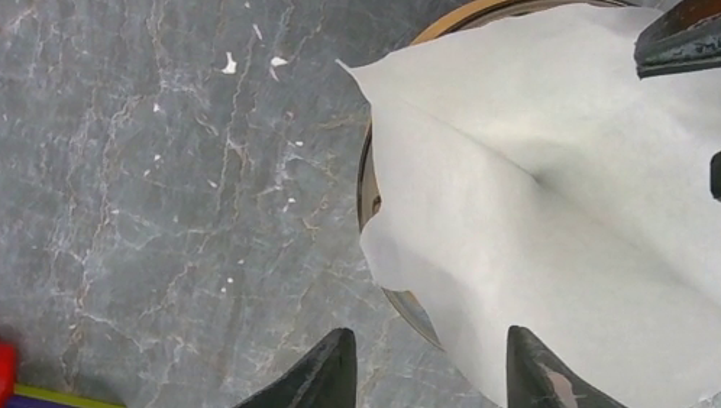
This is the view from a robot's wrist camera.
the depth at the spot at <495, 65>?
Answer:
Approx. 0.149 metres
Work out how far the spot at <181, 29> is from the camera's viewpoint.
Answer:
Approx. 0.337 metres
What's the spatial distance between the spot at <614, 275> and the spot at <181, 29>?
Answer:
Approx. 0.258 metres
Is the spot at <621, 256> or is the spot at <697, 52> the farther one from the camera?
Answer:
The spot at <621, 256>
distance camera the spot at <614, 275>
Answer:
Approx. 0.162 metres
